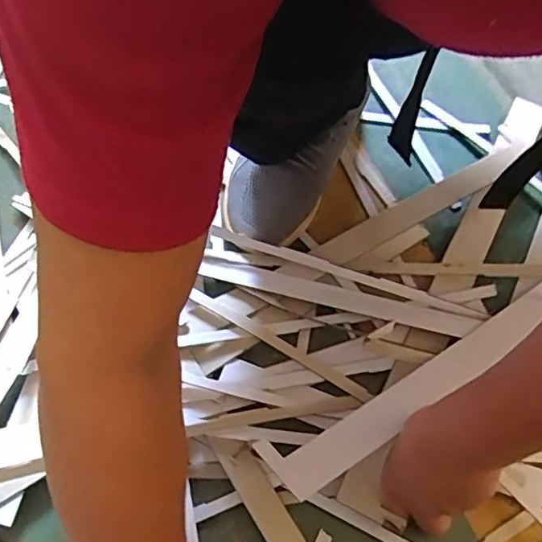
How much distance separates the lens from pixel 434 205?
0.59 m

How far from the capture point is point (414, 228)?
595 mm

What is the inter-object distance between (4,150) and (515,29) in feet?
1.66

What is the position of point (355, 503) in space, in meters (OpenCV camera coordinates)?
(0.066, 0.192, 0.443)

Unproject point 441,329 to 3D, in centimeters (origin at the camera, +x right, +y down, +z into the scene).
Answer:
(15.1, 6.0, 54.0)

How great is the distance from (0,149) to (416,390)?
0.48 m

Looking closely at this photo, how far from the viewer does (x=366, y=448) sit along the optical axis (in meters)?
0.42

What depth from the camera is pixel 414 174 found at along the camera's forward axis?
2.087ft

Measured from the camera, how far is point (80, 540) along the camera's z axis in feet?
0.83

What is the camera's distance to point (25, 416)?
0.43 metres

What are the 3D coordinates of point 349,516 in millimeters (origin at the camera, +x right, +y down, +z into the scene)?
(64, 207, 452)

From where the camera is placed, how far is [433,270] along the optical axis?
0.57 metres

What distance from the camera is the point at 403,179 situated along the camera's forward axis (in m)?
0.63

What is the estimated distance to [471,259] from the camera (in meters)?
0.58
